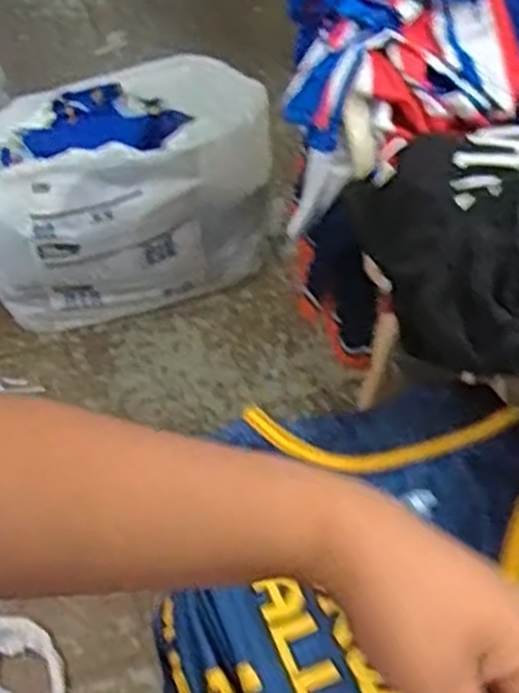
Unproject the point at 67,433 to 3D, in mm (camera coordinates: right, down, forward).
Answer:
(-82, 37, 353)

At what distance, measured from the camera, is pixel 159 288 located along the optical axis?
144.2 centimetres

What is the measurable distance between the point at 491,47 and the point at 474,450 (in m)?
0.447

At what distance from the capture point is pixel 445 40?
3.020ft

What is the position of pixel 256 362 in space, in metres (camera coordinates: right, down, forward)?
(-0.007, 0.029, 1.513)

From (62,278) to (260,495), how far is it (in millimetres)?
1060

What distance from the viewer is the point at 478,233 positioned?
706mm

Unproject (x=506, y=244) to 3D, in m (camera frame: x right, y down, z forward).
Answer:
(0.202, -0.083, 0.696)

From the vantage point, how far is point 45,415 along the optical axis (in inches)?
13.95

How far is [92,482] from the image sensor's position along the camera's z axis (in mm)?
342

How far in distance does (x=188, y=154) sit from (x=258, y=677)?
741 mm

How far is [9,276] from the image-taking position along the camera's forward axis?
1353 mm

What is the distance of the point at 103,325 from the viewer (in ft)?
4.933

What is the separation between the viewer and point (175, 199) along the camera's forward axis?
126.7 cm

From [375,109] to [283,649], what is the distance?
551 millimetres

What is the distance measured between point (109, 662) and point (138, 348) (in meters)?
0.540

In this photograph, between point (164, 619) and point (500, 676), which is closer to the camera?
point (500, 676)

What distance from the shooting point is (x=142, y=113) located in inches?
53.75

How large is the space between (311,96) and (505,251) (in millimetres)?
372
